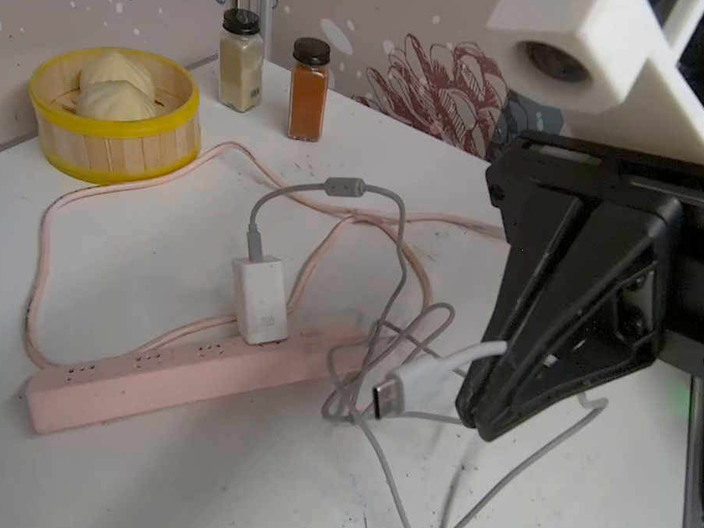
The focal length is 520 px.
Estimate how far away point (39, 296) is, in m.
0.425
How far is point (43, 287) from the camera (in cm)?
43.6
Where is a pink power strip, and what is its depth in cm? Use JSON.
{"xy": [75, 396], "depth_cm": 33.7}
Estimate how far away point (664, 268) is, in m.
0.170
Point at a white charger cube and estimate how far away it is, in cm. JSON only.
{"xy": [256, 276], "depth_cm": 37.8}
